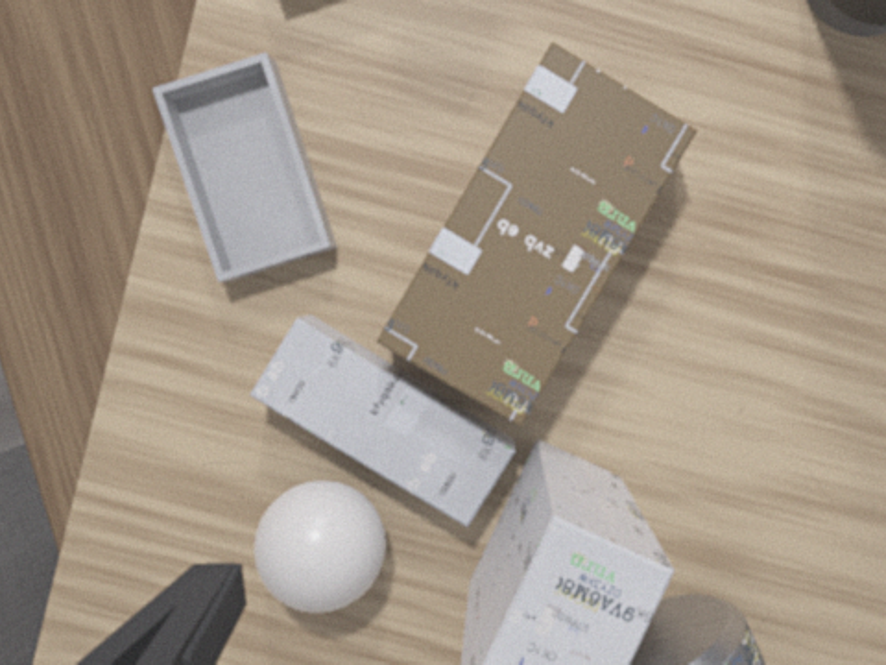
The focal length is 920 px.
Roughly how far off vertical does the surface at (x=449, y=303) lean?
about 90 deg
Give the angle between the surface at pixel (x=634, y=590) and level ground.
about 0 deg
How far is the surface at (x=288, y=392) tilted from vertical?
about 90 deg
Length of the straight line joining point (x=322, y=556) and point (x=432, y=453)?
about 5 centimetres
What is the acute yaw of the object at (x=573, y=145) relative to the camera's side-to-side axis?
about 60 deg
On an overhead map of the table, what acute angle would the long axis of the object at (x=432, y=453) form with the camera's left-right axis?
about 32 deg
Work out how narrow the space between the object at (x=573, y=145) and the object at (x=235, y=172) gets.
about 3 centimetres
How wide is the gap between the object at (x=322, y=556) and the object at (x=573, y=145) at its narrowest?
about 5 centimetres
